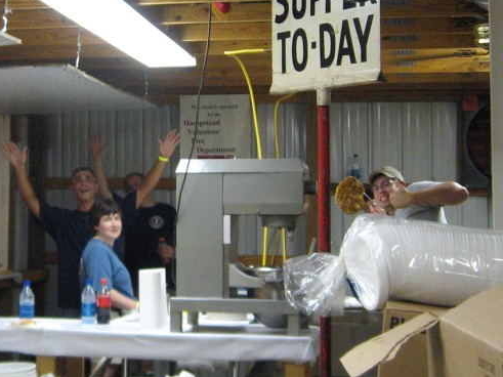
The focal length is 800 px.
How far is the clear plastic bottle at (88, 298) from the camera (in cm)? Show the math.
Edge pixels: (88, 278), (88, 322)
Real size ≈ 25.4 cm
Size in pixels = 322 - 278 = 44 px
Distance = focal length · real size / size in pixels = 800 · 25.4 / 44 = 461.8 cm
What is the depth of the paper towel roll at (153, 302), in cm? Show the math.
Edge pixels: (149, 268), (155, 329)
Real size ≈ 33.1 cm
Size in pixels = √((155 - 149)² + (329 - 268)²) = 61 px
Distance = focal length · real size / size in pixels = 800 · 33.1 / 61 = 434.1 cm
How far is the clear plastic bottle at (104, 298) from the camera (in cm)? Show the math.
Edge pixels: (103, 278), (104, 324)
Real size ≈ 26.1 cm
Size in pixels = √((104 - 103)² + (324 - 278)²) = 46 px
Distance = focal length · real size / size in pixels = 800 · 26.1 / 46 = 453.9 cm
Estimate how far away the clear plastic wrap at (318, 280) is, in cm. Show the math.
Edge pixels: (314, 252), (314, 316)
Real size ≈ 21.2 cm
Size in pixels = 316 - 252 = 64 px
Distance = focal length · real size / size in pixels = 800 · 21.2 / 64 = 265.0 cm
